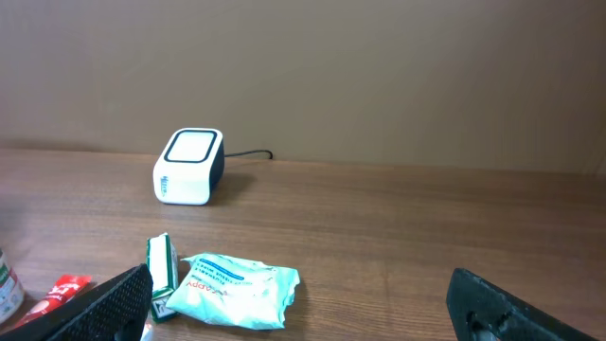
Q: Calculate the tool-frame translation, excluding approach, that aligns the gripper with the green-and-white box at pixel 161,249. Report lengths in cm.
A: 15.2 centimeters to the left, 14.6 centimeters down
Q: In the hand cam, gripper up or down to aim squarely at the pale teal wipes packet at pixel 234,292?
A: Down
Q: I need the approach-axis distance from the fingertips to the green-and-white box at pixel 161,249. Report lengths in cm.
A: 19.3 centimeters
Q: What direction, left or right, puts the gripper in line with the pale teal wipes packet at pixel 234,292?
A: Left
